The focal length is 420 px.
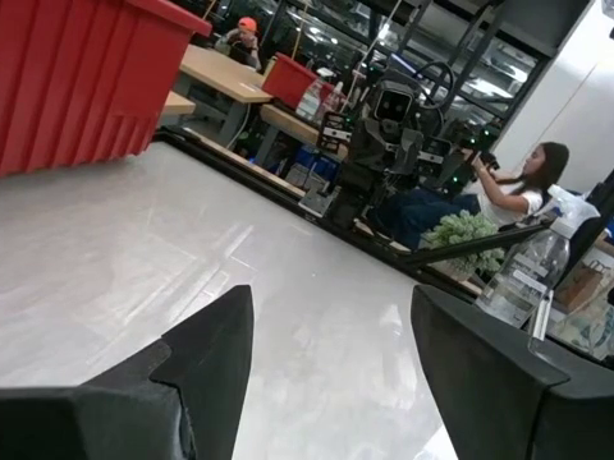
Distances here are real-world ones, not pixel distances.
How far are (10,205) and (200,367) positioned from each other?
42.7 cm

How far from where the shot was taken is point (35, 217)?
0.391 metres

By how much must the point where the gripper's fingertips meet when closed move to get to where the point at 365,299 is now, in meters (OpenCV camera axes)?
(0.077, 0.081, 0.492)

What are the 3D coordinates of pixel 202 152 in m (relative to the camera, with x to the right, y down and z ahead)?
(-0.210, -0.155, 0.824)

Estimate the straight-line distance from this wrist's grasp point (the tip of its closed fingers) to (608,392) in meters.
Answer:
0.063

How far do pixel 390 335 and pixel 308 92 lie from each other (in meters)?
2.178

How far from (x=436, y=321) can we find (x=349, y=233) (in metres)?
0.700

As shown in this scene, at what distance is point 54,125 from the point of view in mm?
393

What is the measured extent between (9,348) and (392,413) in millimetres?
321

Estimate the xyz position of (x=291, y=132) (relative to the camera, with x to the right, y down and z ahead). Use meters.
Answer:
(-0.091, -0.538, 2.285)

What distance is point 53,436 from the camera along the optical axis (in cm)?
3.5

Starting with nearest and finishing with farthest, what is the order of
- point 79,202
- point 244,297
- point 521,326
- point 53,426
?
point 53,426 → point 244,297 → point 79,202 → point 521,326

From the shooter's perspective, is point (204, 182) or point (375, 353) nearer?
point (375, 353)

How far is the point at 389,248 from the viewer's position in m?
0.825

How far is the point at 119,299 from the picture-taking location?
0.349 m

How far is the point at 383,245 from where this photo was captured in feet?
2.690

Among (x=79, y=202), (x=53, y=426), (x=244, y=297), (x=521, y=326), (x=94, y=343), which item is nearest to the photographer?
(x=53, y=426)

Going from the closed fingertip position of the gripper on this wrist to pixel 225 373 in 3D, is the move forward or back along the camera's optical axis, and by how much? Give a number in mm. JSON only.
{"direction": "back", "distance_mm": 31}

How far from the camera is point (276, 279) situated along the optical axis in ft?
1.727

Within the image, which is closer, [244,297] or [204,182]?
[244,297]

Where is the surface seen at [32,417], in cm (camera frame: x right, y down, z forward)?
(-2.4, 1.6, 3.5)

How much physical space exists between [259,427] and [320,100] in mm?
2372

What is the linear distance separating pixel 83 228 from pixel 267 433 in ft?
0.908

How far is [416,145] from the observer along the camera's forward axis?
599 millimetres

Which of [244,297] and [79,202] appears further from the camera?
[79,202]

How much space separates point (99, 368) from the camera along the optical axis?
277 mm

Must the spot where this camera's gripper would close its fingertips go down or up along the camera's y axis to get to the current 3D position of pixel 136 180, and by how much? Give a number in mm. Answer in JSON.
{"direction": "up", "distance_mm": 90}
